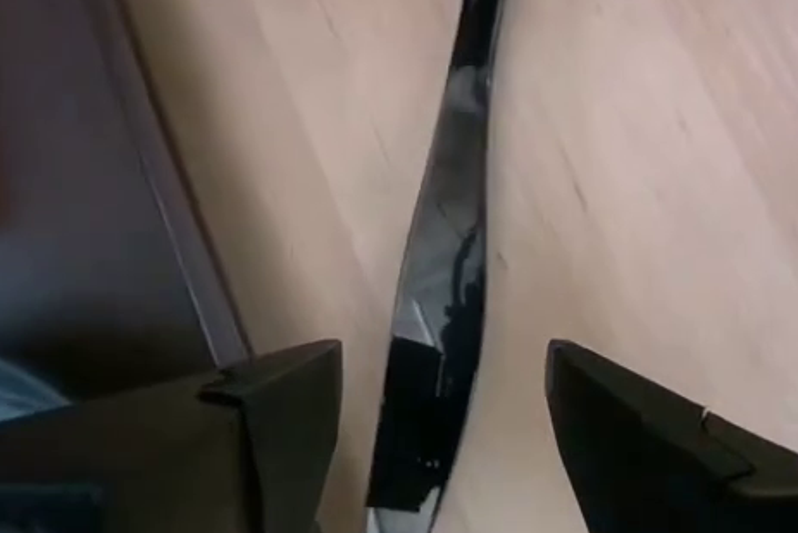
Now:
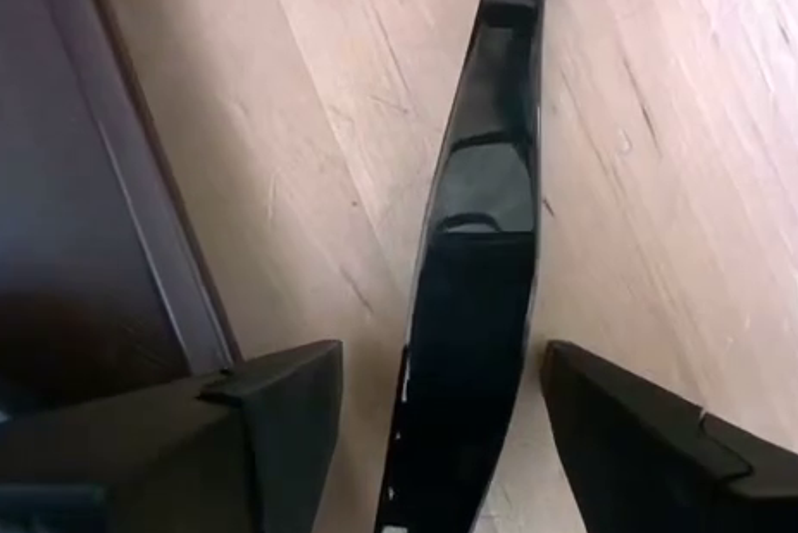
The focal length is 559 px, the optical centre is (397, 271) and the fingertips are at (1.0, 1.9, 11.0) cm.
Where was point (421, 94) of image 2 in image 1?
[400, 175]
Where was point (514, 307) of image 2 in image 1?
[470, 338]
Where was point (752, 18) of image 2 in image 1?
[656, 113]
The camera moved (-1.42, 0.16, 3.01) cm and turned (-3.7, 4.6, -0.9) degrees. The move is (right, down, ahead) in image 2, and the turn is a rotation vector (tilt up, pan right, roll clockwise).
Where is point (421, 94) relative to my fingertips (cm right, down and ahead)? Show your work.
In image 1: (400, 175)
Lens distortion: small
Corrected for the turn = (400, 175) rotated by (3.7, -4.6, 0.9) degrees = (357, 137)
Disparity in x = 357 - 421 = -64 px
Pixels from centre = 357 - 397 = -40 px
Depth = (focal length × move right - pixels from centre × move ahead) / disparity = (559 × (-1.42) - (-40) × 3.01) / (-64) = (-793.78 - (-120.4)) / (-64) = -673.38 / (-64) = 10.5 cm
Right of the camera = (x - centre x) × depth / focal length = (421 - 397) × 10.5 / 559 = 0.5 cm
Down from the camera = (y - centre y) × depth / focal length = (94 - 271) × 10.5 / 559 = -3.3 cm
From the fingertips = (right, down, depth) - fingertips = (0.5, -3.3, 10.5) - (1.0, 1.9, 11.0) = (-0.5, -5.2, -0.5) cm
Would closing now pinch that exact spot? no
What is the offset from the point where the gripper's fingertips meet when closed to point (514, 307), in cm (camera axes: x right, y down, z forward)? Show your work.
In image 1: (470, 338)
Lens distortion: small
Corrected for the turn = (470, 338) rotated by (3.7, -4.6, 0.9) degrees = (424, 302)
Disparity in x = 424 - 514 = -90 px
Pixels from centre = 424 - 397 = 27 px
Depth = (focal length × move right - pixels from centre × move ahead) / disparity = (559 × (-1.42) - 27 × 3.01) / (-90) = (-793.78 - 81.27) / (-90) = -875.05 / (-90) = 9.7 cm
Right of the camera = (x - centre x) × depth / focal length = (514 - 397) × 9.7 / 559 = 2.0 cm
Down from the camera = (y - centre y) × depth / focal length = (307 - 271) × 9.7 / 559 = 0.6 cm
From the fingertips = (right, down, depth) - fingertips = (2.0, 0.6, 9.7) - (1.0, 1.9, 11.0) = (1.0, -1.3, -1.3) cm
Would closing now pinch that exact spot? maybe
